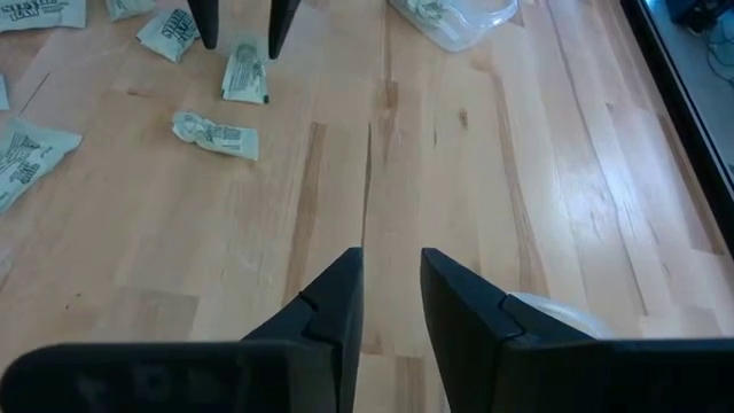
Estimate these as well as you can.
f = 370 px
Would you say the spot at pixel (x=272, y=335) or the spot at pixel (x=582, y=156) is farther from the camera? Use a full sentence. Out of the spot at pixel (x=272, y=335) and the spot at pixel (x=582, y=156), the one further from the camera is the spot at pixel (x=582, y=156).
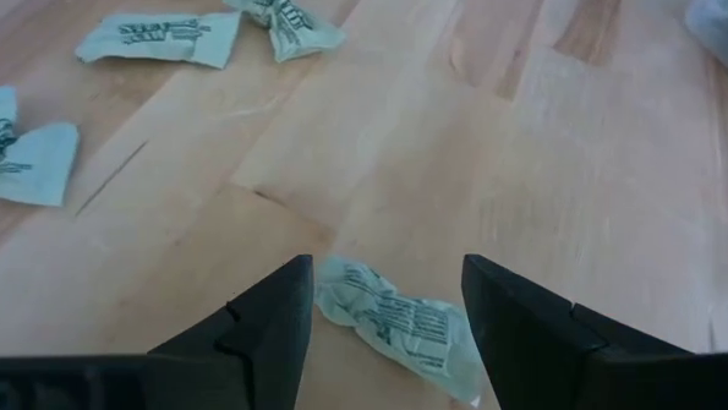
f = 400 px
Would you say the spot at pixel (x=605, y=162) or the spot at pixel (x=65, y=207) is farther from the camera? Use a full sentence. Out of the spot at pixel (x=605, y=162) and the spot at pixel (x=65, y=207), the one further from the camera is the spot at pixel (x=605, y=162).
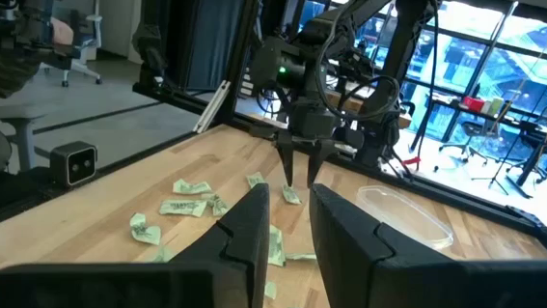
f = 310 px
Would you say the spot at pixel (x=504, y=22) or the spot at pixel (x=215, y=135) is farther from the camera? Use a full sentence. Out of the spot at pixel (x=504, y=22) and the spot at pixel (x=215, y=135), the one further from the camera is the spot at pixel (x=504, y=22).
